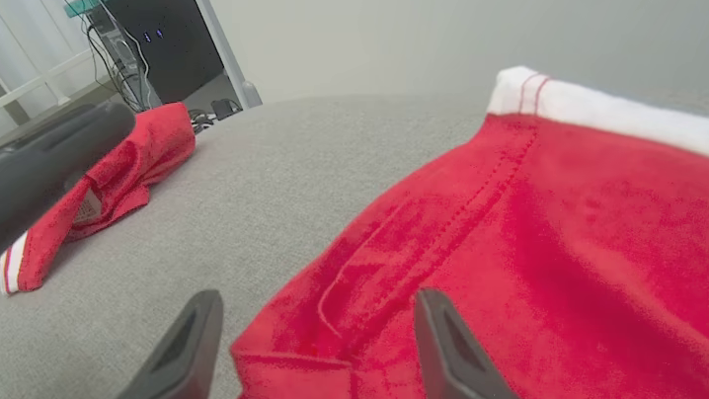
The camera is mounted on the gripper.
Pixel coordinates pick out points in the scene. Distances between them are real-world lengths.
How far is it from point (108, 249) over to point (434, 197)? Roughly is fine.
about 28 cm
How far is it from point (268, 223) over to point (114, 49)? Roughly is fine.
about 210 cm
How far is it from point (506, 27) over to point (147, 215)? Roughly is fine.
about 53 cm
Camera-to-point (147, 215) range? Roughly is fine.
about 36 cm
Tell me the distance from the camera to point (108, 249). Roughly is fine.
about 34 cm
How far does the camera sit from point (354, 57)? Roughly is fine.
about 87 cm
